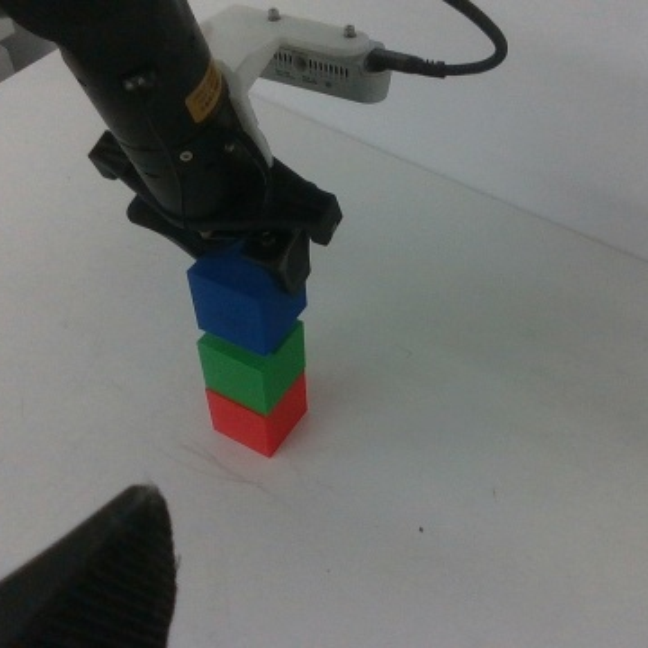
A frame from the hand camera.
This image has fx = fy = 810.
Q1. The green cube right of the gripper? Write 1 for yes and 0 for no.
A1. 0

